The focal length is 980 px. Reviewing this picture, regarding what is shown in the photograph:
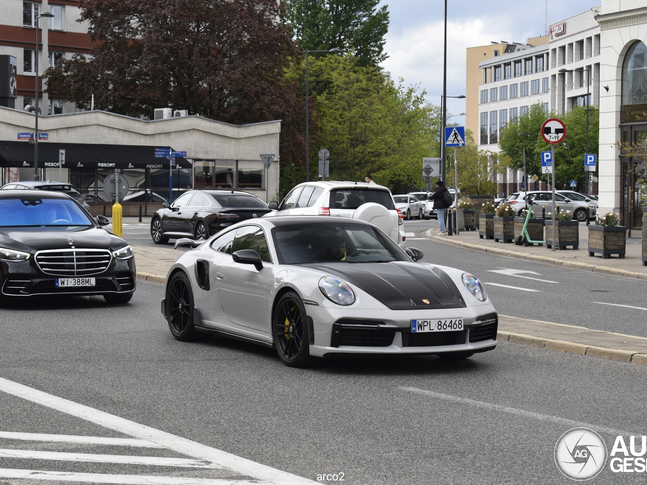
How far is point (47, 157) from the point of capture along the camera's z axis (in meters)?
50.1

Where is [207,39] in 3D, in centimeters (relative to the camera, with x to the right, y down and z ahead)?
(-672, -1178, 5684)

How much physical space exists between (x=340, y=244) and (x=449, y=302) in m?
1.35

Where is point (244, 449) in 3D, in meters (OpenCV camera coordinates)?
(-0.43, 1.14, 5.38)

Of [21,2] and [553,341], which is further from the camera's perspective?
[21,2]

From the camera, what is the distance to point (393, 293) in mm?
7926

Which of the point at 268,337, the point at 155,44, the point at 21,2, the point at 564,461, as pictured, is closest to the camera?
the point at 564,461

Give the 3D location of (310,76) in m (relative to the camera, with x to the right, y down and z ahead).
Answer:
(-0.95, -12.50, 73.69)

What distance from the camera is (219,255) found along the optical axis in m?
9.51

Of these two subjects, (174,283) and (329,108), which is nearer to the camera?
(174,283)

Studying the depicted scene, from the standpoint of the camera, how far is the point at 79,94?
195 feet

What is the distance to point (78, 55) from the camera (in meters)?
61.3

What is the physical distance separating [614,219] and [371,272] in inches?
616

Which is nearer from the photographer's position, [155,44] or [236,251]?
[236,251]

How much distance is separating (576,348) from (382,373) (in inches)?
83.0

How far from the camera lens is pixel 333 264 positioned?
8539 mm

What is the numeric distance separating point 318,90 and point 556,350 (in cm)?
6650

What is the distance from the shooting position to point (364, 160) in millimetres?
70564

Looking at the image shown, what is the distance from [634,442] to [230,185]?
54078 millimetres

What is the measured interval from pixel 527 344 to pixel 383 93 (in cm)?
6340

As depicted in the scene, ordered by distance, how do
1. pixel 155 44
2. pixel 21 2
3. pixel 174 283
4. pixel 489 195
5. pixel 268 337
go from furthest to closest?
1. pixel 21 2
2. pixel 155 44
3. pixel 489 195
4. pixel 174 283
5. pixel 268 337

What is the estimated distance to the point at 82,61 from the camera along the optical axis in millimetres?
59491

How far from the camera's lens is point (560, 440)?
5.58 m
